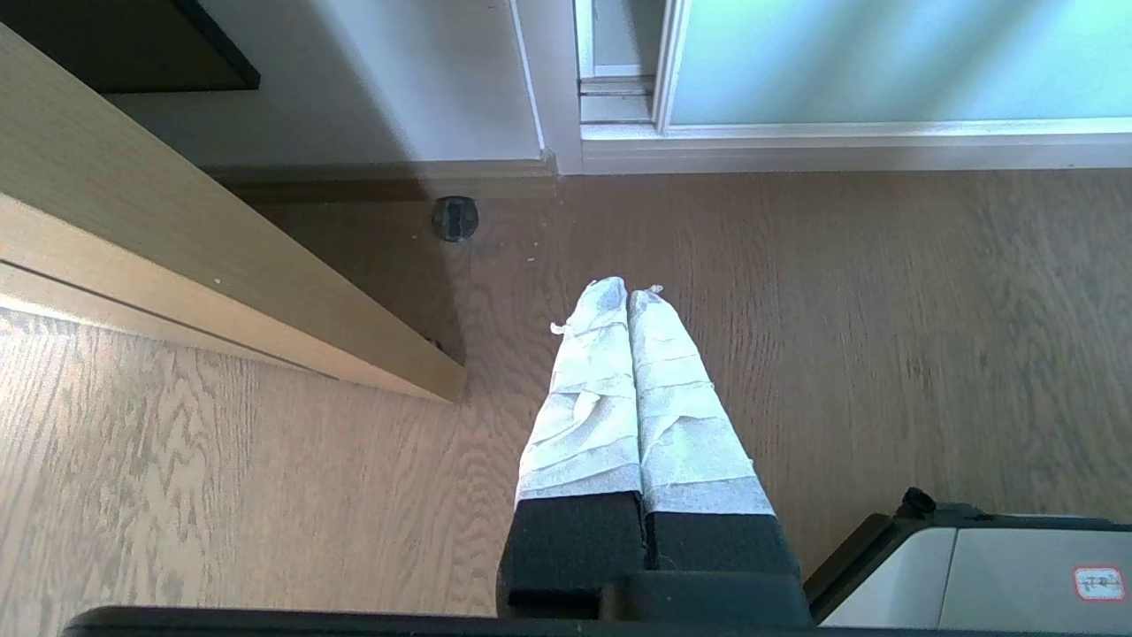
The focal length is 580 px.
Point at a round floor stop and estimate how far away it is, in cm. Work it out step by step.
Position in the image: (454, 218)
Edge pixels: (431, 219), (478, 219)
Span in the image = 478 - 431 = 47 px
Real span ≈ 6.4 cm
Depth = focal length · real span / span in the image = 580 · 6.4 / 47 = 79.0 cm
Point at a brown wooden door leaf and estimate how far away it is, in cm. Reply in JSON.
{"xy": [178, 256], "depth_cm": 23.3}
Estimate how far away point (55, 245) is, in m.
0.21
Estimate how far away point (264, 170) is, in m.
0.72
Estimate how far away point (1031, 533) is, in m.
0.40
